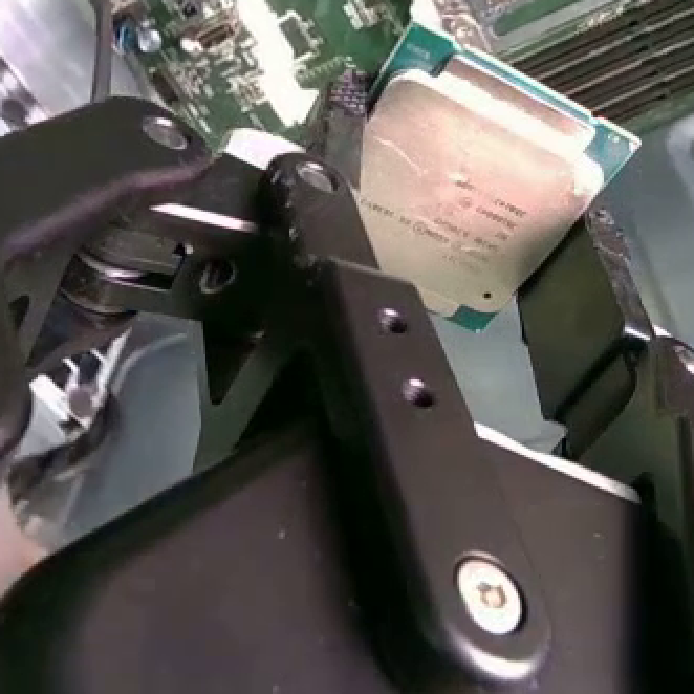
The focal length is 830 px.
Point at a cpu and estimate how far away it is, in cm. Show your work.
Pixel: (470, 206)
Opposite edges: (374, 89), (557, 244)
Size in pixels = √((557 - 374)² + (244 - 89)²) = 240 px
Actual size ≈ 4.5 cm
Depth = focal length · actual size / size in pixels = 830 · 4.5 / 240 = 15.6 cm
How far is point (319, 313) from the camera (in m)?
0.09
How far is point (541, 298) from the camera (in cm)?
15.5
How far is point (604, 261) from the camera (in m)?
0.14
